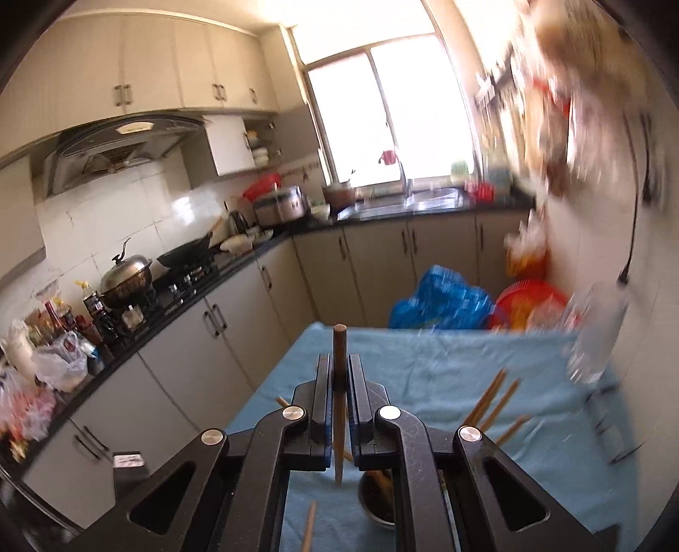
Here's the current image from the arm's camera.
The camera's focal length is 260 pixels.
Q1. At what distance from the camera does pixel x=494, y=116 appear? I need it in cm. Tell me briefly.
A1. Close to 109.3 centimeters.

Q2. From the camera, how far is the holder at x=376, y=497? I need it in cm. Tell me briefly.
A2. Roughly 19.0 centimeters.

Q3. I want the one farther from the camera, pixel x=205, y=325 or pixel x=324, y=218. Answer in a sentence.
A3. That's pixel x=324, y=218.

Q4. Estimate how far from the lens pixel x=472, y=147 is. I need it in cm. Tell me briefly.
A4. 138.5 centimeters or so.

